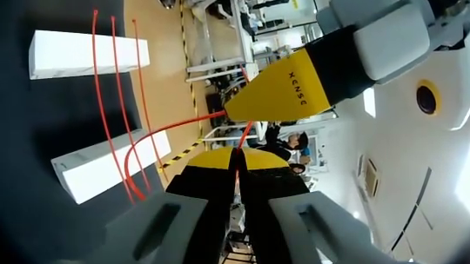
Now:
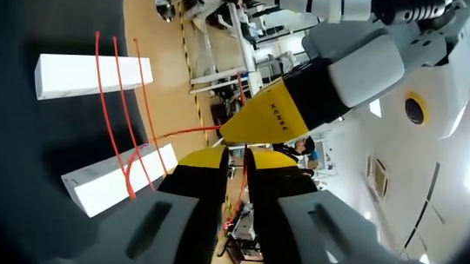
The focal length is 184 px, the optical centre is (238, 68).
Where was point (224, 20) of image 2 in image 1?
[224, 10]
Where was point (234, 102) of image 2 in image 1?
[229, 92]
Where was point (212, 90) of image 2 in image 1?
[208, 80]
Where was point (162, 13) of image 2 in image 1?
[162, 0]
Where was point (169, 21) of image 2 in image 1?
[168, 8]
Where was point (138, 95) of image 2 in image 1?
[134, 78]
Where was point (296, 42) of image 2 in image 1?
[294, 37]
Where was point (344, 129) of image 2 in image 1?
[337, 127]
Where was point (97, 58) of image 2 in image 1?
[94, 37]
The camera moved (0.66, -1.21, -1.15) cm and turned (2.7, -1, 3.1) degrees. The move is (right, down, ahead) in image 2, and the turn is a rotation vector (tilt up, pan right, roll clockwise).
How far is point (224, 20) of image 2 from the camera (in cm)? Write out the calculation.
Same point in image 1: (224, 10)
Lens distortion: small
Without the rotation = (224, 10) rotated by (-2.7, 1, -3.1) degrees = (225, 20)
Disparity in x = 225 - 224 = 1 px, too small to triangulate
Depth by eye ≈ 308.5 cm
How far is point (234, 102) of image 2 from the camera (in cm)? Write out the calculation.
Same point in image 1: (229, 92)
Lens distortion: small
Without the rotation = (229, 92) rotated by (-2.7, 1, -3.1) degrees = (234, 101)
Disparity in y = 101 - 102 = -1 px, too small to triangulate
Depth by eye ≈ 297.6 cm
